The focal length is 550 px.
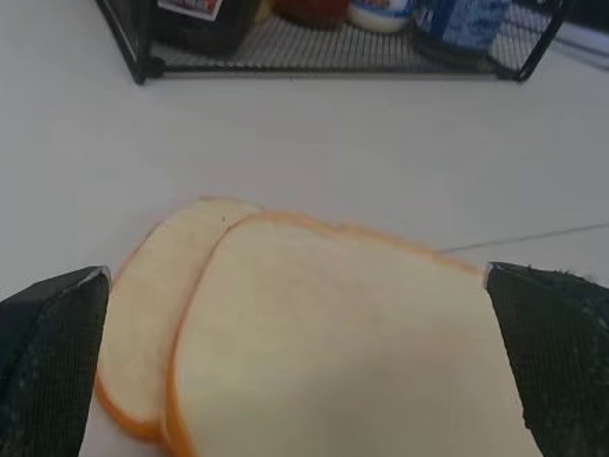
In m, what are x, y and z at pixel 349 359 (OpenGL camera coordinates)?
(0.013, -0.039, -0.165)

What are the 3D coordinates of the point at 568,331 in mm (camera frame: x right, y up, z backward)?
(37, -15, -81)

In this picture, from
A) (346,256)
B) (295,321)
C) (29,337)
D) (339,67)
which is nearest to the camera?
(29,337)

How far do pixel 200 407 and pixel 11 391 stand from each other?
0.262 ft

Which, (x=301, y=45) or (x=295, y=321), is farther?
(x=301, y=45)

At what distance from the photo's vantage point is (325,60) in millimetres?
358

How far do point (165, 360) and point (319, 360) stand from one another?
0.04 metres

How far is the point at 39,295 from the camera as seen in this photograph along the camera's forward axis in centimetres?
7.7

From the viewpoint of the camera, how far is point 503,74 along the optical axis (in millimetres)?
424

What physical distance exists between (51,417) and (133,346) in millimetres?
88

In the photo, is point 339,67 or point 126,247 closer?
point 126,247

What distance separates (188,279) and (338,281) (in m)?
0.05

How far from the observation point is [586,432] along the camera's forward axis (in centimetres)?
7.6

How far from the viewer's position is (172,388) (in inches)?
5.40

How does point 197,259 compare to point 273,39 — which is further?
point 273,39

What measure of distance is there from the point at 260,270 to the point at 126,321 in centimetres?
4.5

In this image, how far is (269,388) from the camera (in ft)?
0.48

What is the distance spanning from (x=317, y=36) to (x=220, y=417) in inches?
12.18

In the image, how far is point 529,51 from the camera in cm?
49.0

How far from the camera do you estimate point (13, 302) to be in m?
0.07

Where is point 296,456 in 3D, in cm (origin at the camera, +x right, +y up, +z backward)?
(-0.2, -5.7, -13.5)

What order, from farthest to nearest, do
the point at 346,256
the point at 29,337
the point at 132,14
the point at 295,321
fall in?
the point at 132,14 > the point at 346,256 > the point at 295,321 > the point at 29,337

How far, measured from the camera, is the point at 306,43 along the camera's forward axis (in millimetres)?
369
